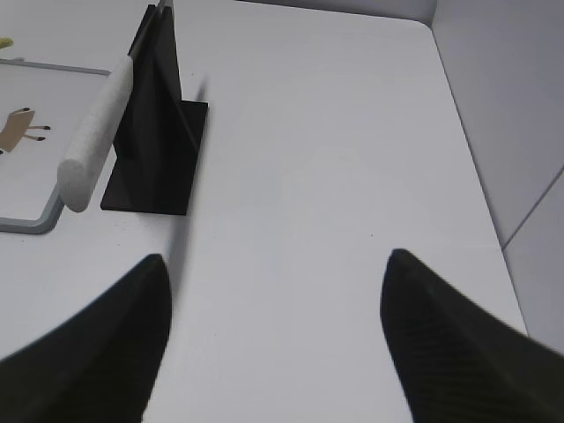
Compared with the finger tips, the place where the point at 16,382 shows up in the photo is lower.
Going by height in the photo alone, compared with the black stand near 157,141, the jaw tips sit lower.
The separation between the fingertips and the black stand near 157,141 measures 301 millimetres.
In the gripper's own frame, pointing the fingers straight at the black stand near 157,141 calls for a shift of 105 millimetres to the left and 44 millimetres down.
